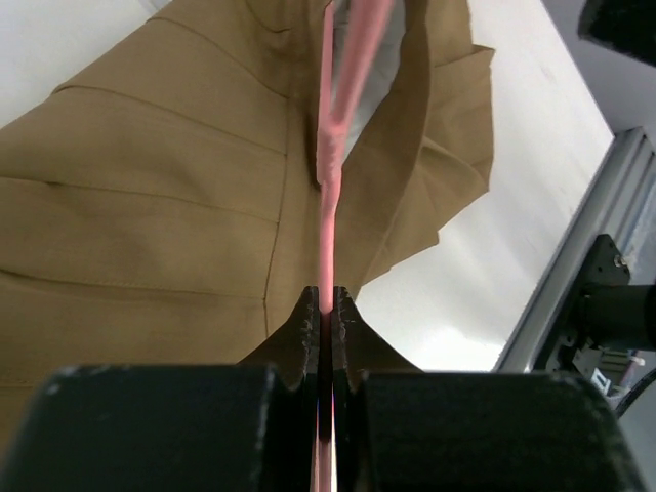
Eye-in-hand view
Answer this for the image: the spot at column 357, row 172 closer to the camera than the spot at column 639, row 34? Format: JSON
=> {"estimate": false}
Can you tell how far the spot at column 44, row 192 is from the camera? In millimetres, please. A rough figure will do. Format: JSON
=> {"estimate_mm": 163}
Depth reading at the spot at column 188, row 32? In millimetres, please. A rough figure will do. Format: JSON
=> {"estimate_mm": 204}
I wonder if the spot at column 405, row 205 is further away from the camera than the spot at column 209, row 407. Format: JSON
=> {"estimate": true}
dist the spot at column 298, row 131 to the spot at column 639, row 34? In millimetres, please. A rough figure will do. Format: JSON
=> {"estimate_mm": 170}
How far away from the viewer does the spot at column 298, row 131 sit? In millimetres, please. A rough figure will do. Format: JSON
=> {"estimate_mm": 238}
What distance separates the spot at column 357, row 172 from the spot at column 209, row 407? In millimetres, please. A rough figure will do. Format: JSON
=> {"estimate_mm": 237}
